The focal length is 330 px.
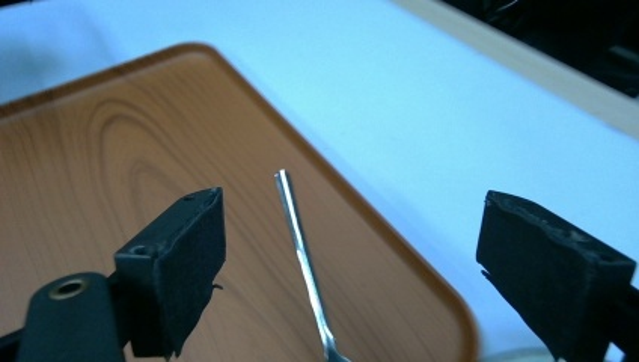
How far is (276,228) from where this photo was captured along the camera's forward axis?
0.230m

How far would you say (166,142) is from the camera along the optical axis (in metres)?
0.278

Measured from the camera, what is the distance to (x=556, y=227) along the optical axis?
73 mm

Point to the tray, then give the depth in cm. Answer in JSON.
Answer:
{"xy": [113, 168], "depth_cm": 26.2}

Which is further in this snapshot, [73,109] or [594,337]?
[73,109]

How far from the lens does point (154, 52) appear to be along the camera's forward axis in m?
0.340

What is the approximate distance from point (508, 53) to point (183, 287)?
1.507 ft

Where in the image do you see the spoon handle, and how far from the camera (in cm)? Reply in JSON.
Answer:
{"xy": [299, 246], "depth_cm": 22.0}

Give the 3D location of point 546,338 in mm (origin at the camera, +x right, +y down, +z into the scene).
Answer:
(50, 35, 72)

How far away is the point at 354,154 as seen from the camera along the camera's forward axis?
0.275 metres

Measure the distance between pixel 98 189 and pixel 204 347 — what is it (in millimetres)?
150

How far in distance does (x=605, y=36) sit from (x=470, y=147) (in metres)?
1.364

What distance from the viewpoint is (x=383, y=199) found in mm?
249

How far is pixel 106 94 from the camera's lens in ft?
1.034

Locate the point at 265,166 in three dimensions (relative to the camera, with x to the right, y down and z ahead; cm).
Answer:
(-4.2, -1.1, 26.3)

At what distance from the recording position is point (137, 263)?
0.202 ft

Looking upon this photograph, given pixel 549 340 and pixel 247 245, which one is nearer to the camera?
pixel 549 340

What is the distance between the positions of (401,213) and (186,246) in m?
0.193

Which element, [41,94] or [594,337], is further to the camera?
[41,94]
